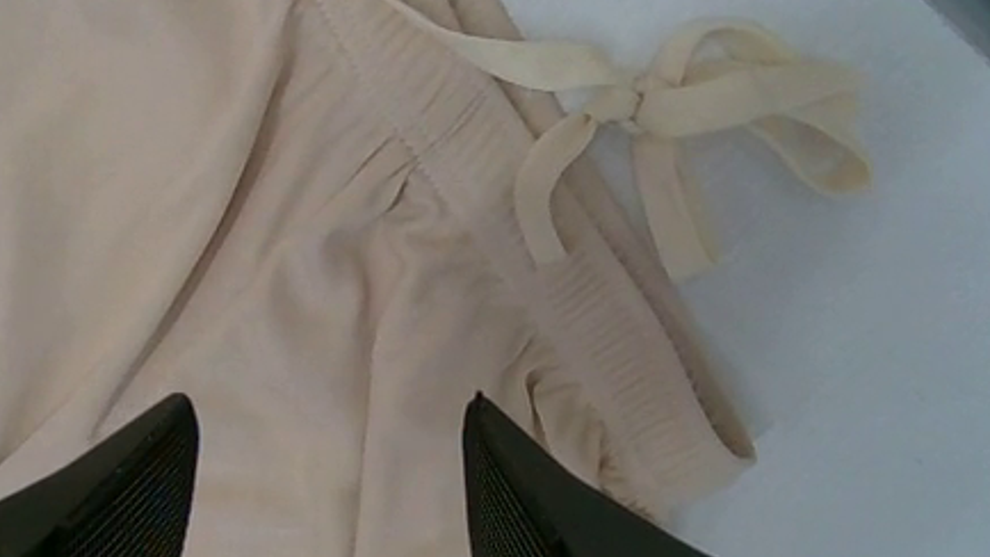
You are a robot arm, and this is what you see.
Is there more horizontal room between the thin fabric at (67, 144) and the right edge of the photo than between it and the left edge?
yes
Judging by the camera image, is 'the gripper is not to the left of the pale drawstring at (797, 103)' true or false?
false
